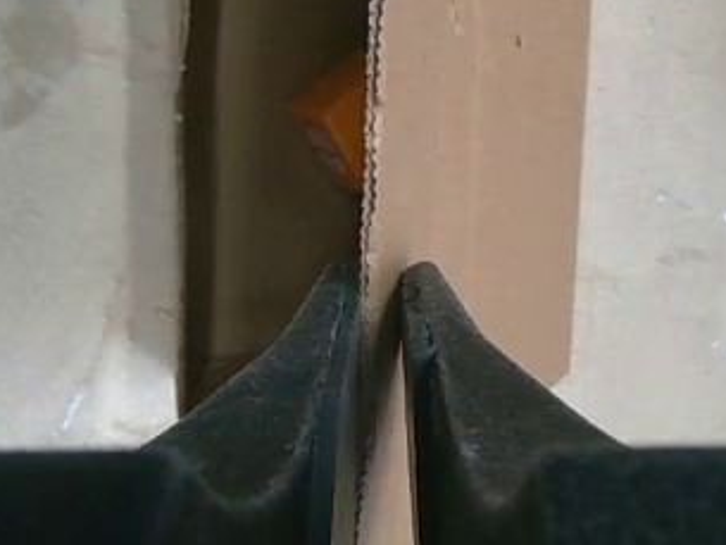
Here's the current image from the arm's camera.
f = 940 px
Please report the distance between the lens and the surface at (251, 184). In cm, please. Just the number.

26.5

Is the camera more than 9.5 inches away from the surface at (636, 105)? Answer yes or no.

Yes.

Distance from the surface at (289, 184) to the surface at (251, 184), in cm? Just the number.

1.1

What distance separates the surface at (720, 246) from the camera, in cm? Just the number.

34.8

